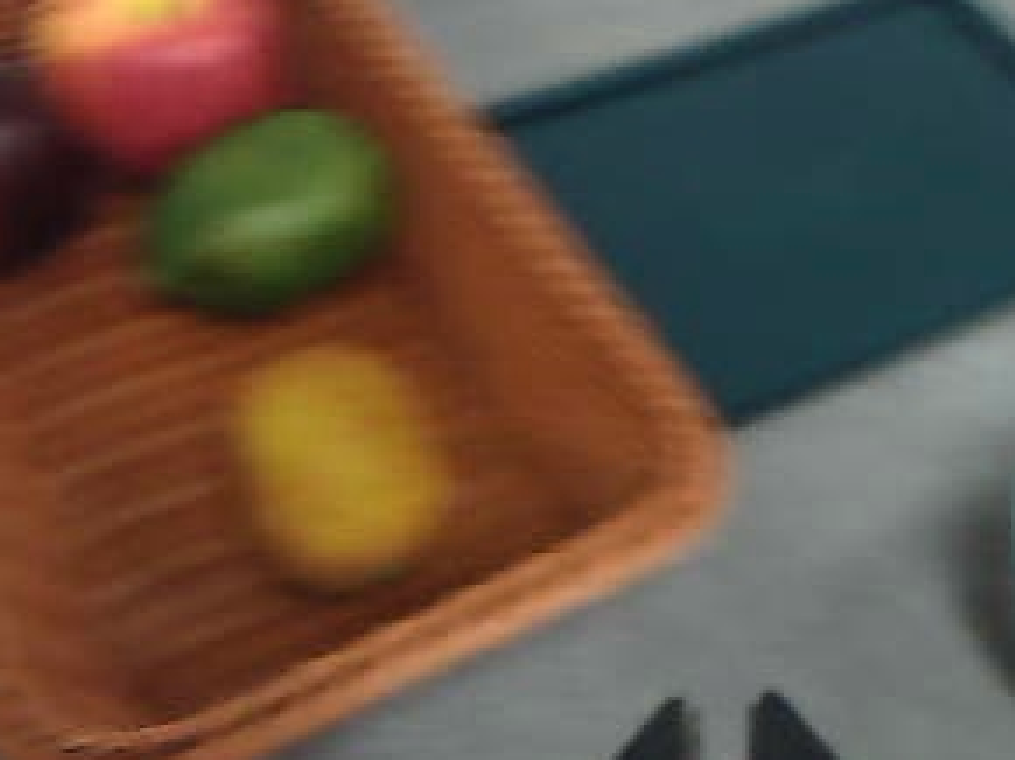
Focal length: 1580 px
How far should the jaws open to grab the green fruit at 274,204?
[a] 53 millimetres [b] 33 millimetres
a
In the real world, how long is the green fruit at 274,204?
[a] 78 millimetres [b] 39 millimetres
a
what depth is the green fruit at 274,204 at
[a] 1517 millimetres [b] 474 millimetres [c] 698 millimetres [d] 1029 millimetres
b
